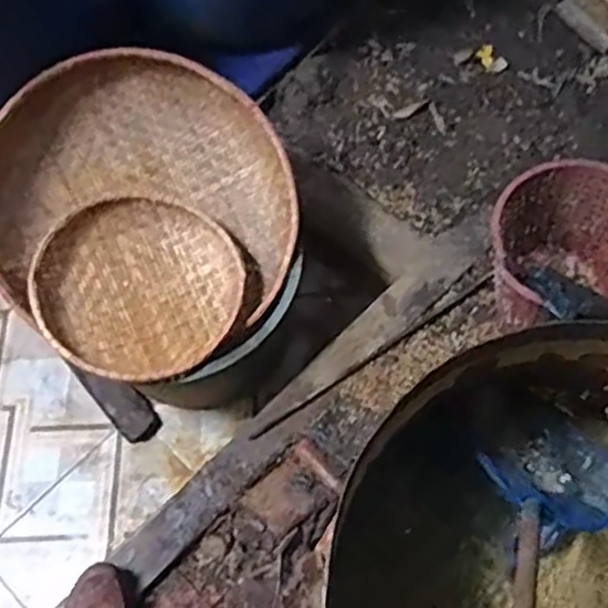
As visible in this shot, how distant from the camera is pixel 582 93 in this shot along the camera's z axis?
167.3cm

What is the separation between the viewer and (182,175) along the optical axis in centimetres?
143.7

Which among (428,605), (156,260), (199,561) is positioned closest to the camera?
(428,605)

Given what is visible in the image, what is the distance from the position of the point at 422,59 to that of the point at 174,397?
95.5cm

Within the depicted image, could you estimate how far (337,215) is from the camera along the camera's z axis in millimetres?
1593

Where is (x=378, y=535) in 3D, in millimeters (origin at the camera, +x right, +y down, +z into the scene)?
(103, 317, 980)

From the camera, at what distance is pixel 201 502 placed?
4.350ft

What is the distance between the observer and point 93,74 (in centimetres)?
136.5

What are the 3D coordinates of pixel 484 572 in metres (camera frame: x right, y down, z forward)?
(0.230, 0.341, 0.897)

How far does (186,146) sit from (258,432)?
1.815ft

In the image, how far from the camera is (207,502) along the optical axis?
1.32 m

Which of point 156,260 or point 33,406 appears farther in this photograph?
point 33,406

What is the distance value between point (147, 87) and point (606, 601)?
1130mm

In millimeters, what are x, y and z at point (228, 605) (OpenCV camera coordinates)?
(-131, 529, 1263)

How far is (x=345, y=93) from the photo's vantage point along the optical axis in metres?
1.71

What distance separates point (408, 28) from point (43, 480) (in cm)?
129.5

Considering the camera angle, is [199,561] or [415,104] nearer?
[199,561]

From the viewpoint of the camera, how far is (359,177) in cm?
163.1

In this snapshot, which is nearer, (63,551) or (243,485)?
(243,485)

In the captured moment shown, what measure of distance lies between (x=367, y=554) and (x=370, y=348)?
1.733 ft

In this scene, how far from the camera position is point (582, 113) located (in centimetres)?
164.4

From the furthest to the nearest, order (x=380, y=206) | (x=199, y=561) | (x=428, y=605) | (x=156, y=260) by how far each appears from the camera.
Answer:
(x=380, y=206) → (x=156, y=260) → (x=199, y=561) → (x=428, y=605)

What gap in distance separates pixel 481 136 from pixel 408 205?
23.8 centimetres
